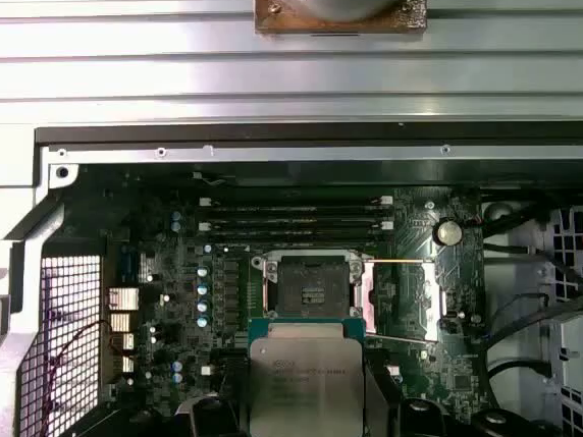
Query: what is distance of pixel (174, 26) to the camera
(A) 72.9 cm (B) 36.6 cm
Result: (B)
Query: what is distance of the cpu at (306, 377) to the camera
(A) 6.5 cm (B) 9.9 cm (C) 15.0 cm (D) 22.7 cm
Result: (C)
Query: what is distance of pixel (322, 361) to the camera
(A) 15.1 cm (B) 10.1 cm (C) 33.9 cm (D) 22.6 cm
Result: (A)
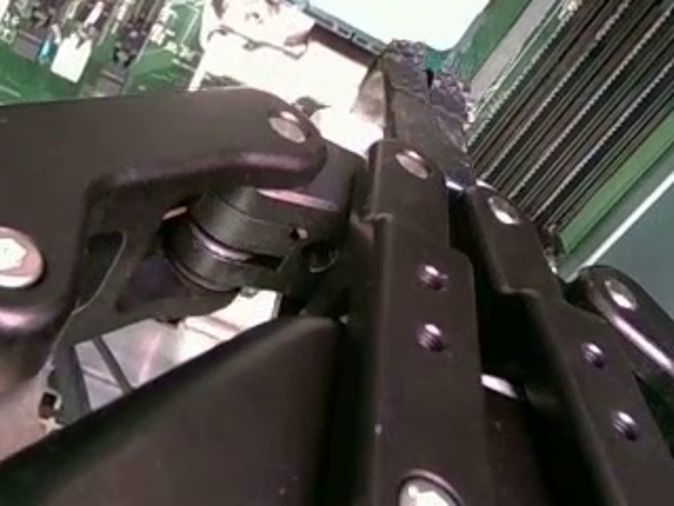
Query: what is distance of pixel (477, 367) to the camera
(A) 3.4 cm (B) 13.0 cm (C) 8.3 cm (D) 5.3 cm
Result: (C)
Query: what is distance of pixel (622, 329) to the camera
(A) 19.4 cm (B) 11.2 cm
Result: (B)
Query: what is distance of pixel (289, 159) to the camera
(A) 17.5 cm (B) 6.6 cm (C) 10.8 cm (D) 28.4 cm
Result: (C)
